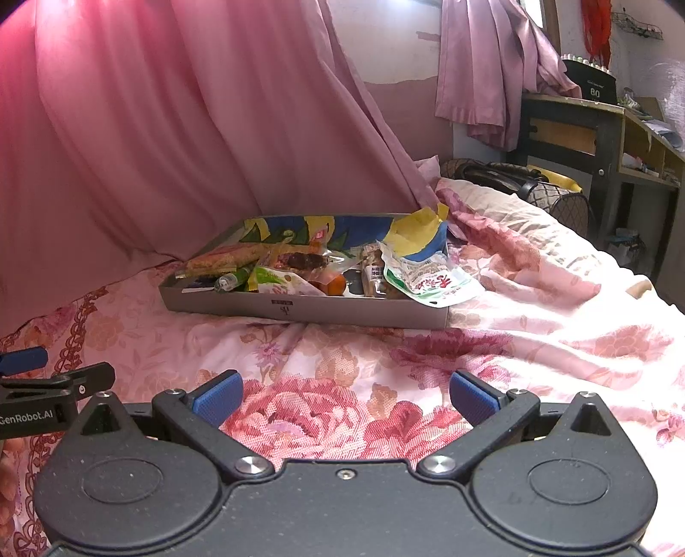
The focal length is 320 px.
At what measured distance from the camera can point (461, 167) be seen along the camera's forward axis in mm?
659

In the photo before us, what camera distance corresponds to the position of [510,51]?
0.549 metres

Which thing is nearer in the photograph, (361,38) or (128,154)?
(128,154)

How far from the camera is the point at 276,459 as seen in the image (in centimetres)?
21.3

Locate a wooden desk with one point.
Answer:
(600, 129)

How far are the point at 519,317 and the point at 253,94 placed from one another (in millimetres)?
525

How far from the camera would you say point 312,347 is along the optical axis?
1.007ft

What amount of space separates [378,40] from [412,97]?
6.52 inches

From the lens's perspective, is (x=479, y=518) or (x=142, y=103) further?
(x=142, y=103)

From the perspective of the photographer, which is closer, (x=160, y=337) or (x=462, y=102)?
(x=160, y=337)

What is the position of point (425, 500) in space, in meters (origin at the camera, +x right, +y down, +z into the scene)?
(0.014, 0.036, 0.047)

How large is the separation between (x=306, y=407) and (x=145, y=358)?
19.5cm

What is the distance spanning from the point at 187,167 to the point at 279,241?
222 mm

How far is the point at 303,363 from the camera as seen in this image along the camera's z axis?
11.53 inches

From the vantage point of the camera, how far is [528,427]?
0.076m

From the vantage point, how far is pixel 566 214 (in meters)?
0.472

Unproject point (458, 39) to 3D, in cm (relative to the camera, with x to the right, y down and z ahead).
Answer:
(27.7, -63.4, 56.6)

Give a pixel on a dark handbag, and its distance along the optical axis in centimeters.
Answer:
(535,184), 50.1 centimeters

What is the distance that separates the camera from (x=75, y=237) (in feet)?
1.440
